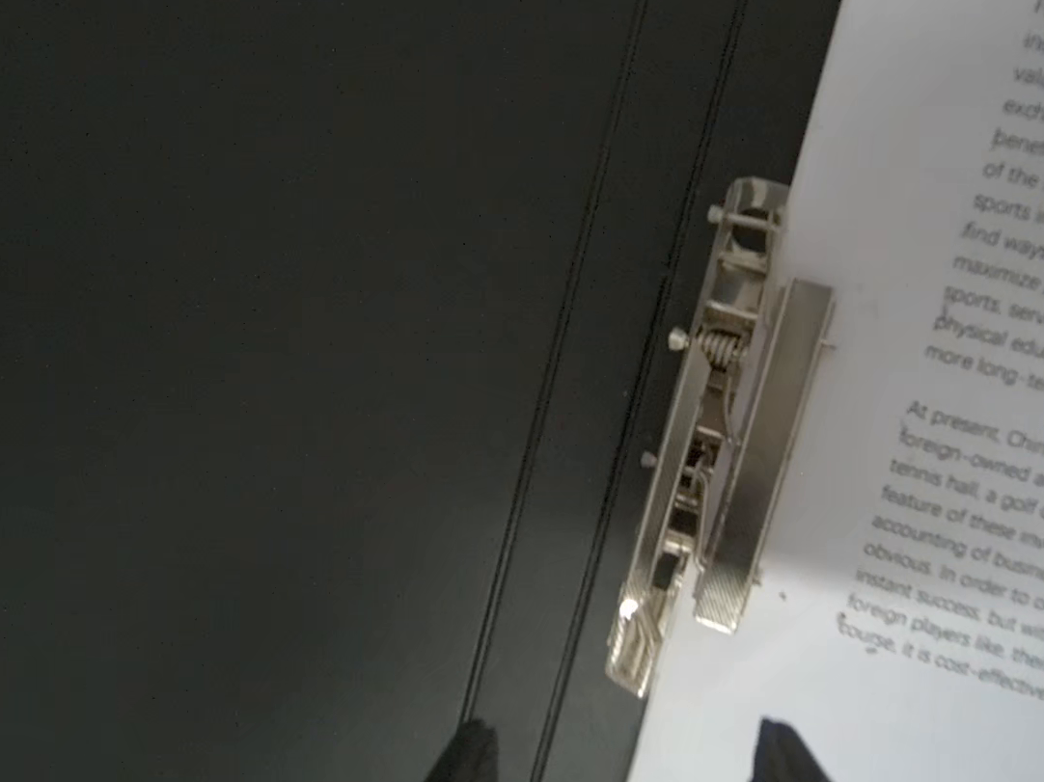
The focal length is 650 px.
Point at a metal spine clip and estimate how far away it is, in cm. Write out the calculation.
Position in the image: (748, 349)
Opposite edges: (663, 427), (787, 461)
Apparent span = √((787 − 663)² + (461 − 427)²) = 129 px
Actual span ≈ 2.7 cm
Depth = focal length × actual span ÷ apparent span = 650 × 2.7 ÷ 129 = 13.6 cm
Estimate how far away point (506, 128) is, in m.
0.140
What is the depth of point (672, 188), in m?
0.136
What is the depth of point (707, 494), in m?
0.138
